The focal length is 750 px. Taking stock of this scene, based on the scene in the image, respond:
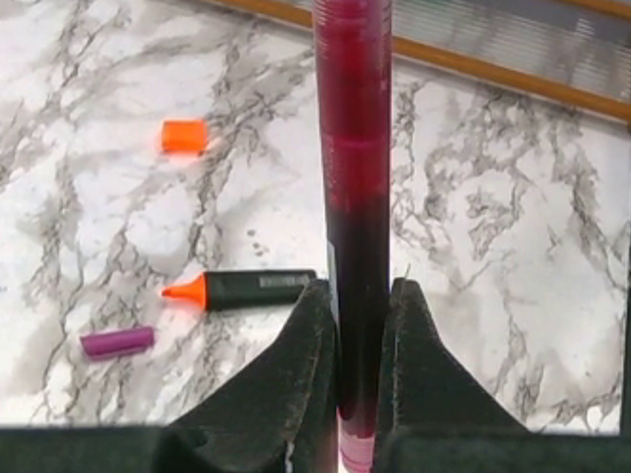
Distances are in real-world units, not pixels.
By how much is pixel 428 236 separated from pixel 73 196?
0.836 feet

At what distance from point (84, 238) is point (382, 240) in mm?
442

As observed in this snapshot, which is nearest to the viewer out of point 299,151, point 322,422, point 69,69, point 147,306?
point 322,422

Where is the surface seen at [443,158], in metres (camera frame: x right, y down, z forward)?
(0.106, -0.064, 0.604)

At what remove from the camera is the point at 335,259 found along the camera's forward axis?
11.6 centimetres

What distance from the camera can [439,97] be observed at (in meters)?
0.655

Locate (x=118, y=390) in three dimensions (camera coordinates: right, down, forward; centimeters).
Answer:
(-11.3, 9.0, 45.5)

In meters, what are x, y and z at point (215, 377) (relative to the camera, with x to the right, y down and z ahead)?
(-0.059, 0.085, 0.464)

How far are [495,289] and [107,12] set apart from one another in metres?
0.430

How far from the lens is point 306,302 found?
5.18 inches

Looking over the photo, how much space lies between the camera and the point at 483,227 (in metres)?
0.561

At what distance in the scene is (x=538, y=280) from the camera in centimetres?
53.1

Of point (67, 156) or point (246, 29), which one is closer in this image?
point (67, 156)

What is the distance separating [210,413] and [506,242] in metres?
0.492

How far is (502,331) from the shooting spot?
501 millimetres

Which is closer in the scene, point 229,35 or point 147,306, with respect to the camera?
point 147,306

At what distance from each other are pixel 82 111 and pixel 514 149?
1.153 ft

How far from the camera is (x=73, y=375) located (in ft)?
1.503

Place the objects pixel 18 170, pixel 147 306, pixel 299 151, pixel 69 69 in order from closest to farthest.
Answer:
pixel 147 306 < pixel 18 170 < pixel 299 151 < pixel 69 69

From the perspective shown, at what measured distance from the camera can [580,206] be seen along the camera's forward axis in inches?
22.96

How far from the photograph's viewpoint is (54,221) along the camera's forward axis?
0.531 m

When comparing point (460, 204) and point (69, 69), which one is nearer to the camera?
point (460, 204)

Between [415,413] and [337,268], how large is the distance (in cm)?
3.7
